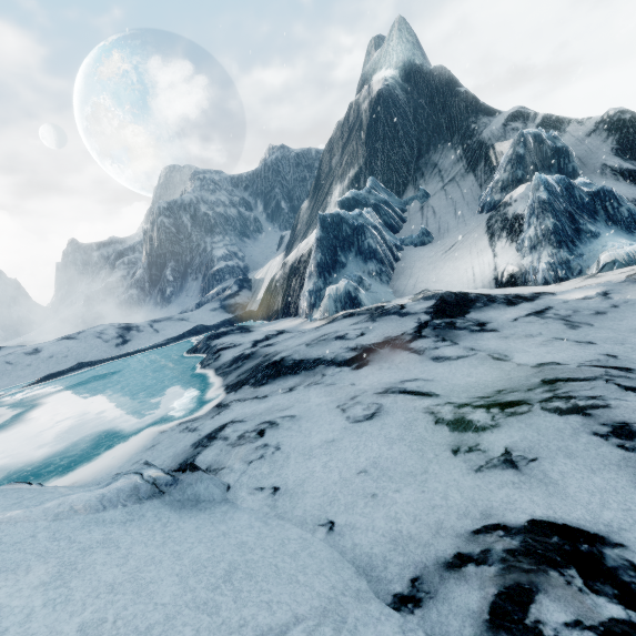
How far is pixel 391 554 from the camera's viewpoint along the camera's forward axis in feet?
11.3

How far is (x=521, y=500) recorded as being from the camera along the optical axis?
376 centimetres

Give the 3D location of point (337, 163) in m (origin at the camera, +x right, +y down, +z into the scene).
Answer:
(2.40, -18.91, 44.11)

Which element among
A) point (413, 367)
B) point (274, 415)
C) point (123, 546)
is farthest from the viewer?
point (413, 367)

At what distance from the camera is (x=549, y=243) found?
63.0 ft

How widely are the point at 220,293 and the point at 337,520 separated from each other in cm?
4871

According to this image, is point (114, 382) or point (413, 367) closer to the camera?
point (413, 367)

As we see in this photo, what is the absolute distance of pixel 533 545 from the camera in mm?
3086

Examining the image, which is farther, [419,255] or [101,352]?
[101,352]

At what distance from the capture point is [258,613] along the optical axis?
275cm

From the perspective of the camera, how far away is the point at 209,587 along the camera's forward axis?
3.04 meters

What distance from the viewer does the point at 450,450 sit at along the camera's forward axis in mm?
5077

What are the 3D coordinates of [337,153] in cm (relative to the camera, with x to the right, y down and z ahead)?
(251, -2111, 4629)

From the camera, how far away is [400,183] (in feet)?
128

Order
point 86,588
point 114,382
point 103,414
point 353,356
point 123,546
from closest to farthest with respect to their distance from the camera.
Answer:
point 86,588 < point 123,546 < point 353,356 < point 103,414 < point 114,382

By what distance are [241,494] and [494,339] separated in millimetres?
8229

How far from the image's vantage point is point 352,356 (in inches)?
432

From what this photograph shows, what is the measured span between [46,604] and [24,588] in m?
0.44

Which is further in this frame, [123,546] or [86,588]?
[123,546]

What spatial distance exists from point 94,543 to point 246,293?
4368 centimetres

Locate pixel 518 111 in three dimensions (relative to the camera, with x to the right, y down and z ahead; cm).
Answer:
(1977, -2033, 3590)

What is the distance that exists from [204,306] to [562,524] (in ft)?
149

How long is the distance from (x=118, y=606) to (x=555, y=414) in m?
5.57
